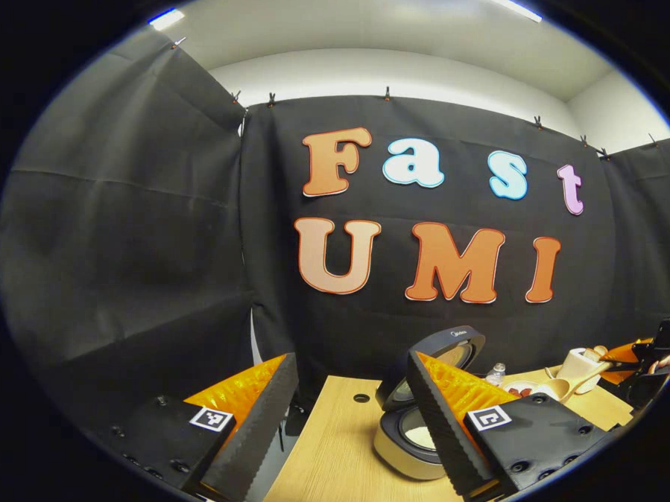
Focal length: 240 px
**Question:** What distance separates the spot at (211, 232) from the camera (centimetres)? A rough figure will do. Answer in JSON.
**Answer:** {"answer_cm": 74}

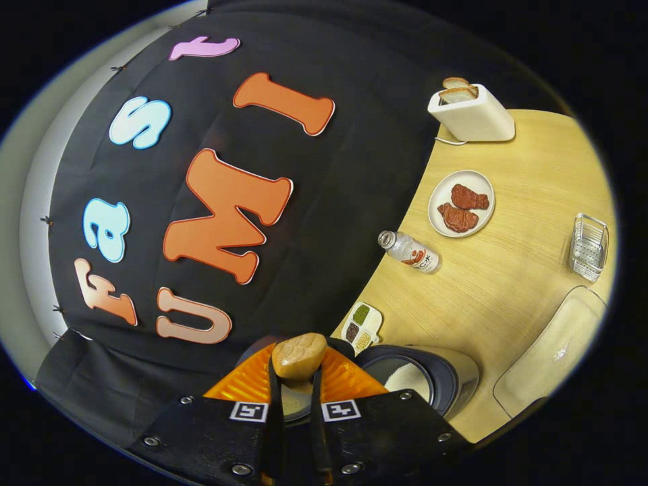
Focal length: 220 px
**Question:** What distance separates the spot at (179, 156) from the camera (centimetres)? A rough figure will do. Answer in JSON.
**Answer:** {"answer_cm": 45}

